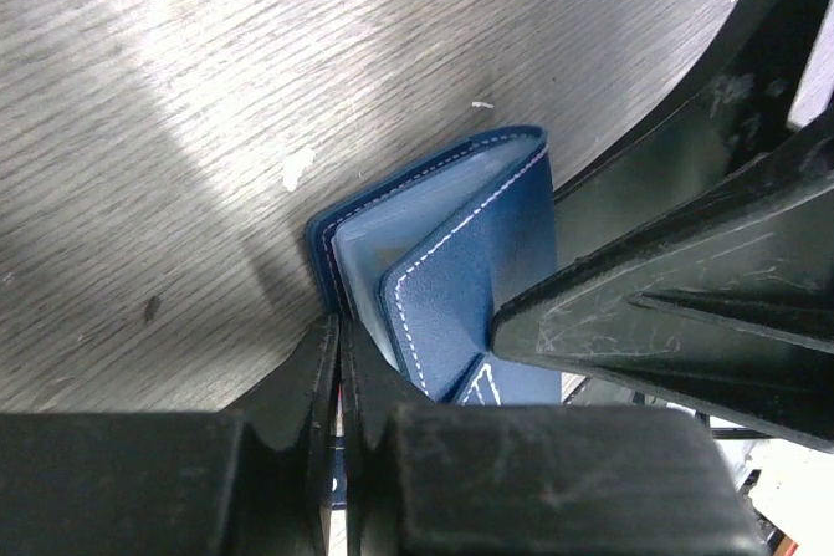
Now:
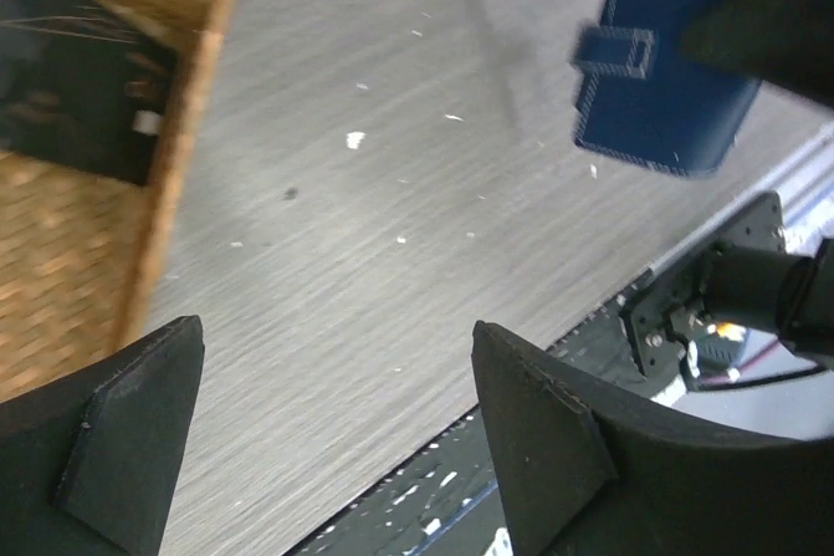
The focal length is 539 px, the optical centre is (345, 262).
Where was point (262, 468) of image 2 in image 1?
out of view
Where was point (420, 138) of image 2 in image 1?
[423, 151]
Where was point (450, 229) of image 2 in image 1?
hidden
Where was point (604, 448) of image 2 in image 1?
on the gripper
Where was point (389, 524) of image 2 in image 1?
out of view
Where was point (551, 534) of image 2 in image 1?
on the gripper
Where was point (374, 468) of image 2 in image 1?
out of view
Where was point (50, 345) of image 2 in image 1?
out of view
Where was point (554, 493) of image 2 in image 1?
on the gripper
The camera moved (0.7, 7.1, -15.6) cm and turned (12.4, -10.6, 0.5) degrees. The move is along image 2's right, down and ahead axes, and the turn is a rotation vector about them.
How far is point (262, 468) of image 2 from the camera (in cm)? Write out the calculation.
Same point in image 1: out of view, so can't triangulate
Depth ≈ 29.4 cm
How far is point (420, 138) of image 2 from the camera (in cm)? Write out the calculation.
Same point in image 1: (423, 151)
Lens distortion: small
Corrected for the turn = (423, 151) rotated by (-12.4, 10.6, -0.5) degrees = (526, 266)
Shift in y = 266 - 138 = 128 px
Pixels from centre = 266 - 262 = 4 px
Depth = (focal length × move down - pixels from centre × move ahead) / shift = (539 × 7.1 - 4 × (-15.6)) / 128 = (3826.9 - (-62.4)) / 128 = 3889.3 / 128 = 30.4 cm
